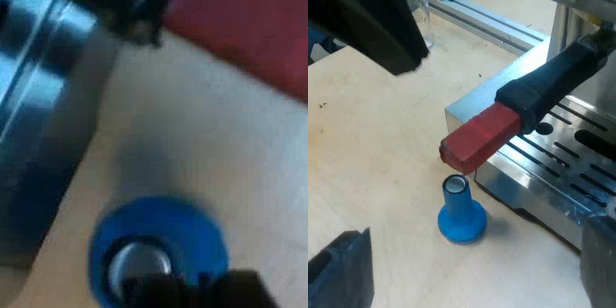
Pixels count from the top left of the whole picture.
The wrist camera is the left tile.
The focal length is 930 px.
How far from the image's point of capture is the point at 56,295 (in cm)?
34.3

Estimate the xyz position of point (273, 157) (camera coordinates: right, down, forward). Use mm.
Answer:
(43, 1, 338)

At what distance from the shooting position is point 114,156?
344mm

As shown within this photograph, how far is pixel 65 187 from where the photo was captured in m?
0.330

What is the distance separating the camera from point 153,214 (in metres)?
0.328

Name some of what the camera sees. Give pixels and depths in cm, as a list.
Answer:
- blue tamper (156, 259): 27.3 cm

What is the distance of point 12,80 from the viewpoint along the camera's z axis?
29.6 centimetres

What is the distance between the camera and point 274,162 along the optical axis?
33.8 cm

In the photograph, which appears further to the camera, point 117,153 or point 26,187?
point 117,153

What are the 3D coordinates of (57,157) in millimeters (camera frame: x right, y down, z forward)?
(-32, 1, 314)

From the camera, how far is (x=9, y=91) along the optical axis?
296 mm

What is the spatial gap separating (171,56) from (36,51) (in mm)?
65

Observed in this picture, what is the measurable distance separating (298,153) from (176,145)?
44mm

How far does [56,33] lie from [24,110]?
2.7 cm

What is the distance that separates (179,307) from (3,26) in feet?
0.679

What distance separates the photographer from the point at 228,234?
33.7 cm
